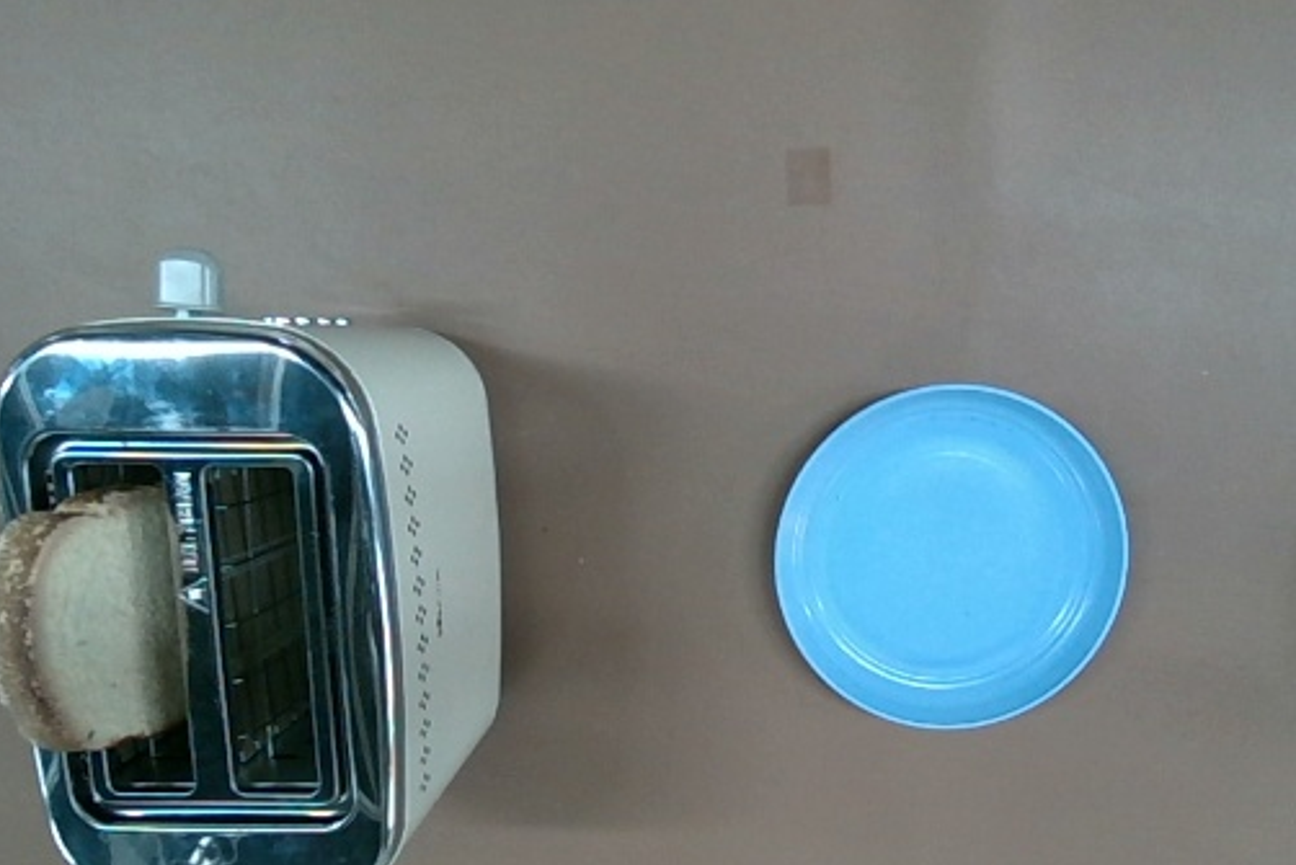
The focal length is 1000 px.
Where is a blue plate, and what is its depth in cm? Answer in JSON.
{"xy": [951, 538], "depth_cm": 57.5}
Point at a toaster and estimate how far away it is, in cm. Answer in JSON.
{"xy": [313, 447], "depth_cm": 38.8}
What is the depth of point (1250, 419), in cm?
57.0
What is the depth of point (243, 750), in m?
0.421
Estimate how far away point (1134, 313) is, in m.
0.559
